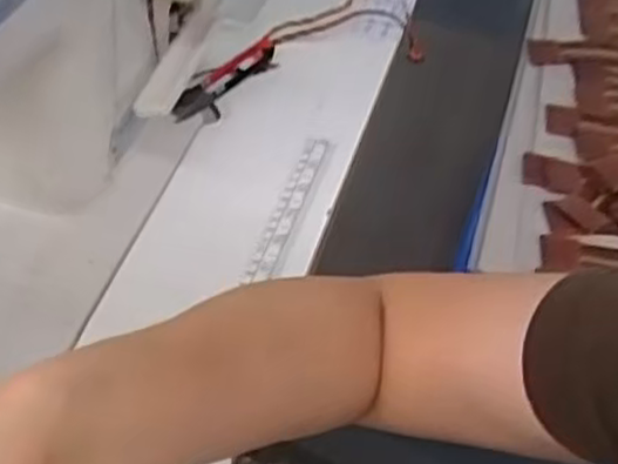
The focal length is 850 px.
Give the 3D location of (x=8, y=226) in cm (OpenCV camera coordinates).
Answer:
(-19.1, -0.5, 51.5)

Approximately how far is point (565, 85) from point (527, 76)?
0.03 m

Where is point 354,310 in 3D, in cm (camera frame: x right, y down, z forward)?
(1.8, 3.6, 38.5)

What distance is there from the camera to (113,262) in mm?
493

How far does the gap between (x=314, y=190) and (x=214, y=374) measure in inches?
11.18

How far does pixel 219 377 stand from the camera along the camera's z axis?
0.994 feet

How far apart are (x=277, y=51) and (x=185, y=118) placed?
0.10 m

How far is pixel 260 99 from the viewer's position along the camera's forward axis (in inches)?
24.91

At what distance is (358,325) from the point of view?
380 mm

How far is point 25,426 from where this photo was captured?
0.725ft

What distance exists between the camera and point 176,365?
11.07 inches

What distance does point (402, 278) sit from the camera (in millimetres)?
410

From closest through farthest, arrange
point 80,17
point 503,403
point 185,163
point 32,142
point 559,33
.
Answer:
point 503,403 → point 80,17 → point 32,142 → point 185,163 → point 559,33

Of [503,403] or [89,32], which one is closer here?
[503,403]

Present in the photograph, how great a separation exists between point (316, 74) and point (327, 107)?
1.51 inches

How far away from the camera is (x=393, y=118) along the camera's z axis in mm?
919

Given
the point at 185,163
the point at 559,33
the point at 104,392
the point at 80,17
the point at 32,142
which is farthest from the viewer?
the point at 559,33

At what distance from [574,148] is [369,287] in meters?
0.42

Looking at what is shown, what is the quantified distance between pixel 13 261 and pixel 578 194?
0.46m

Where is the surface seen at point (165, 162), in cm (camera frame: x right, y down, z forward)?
(-9.8, -4.6, 56.6)

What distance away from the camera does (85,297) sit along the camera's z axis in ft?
1.58

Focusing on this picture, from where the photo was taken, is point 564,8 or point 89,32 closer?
point 89,32

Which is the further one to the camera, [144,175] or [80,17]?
[144,175]
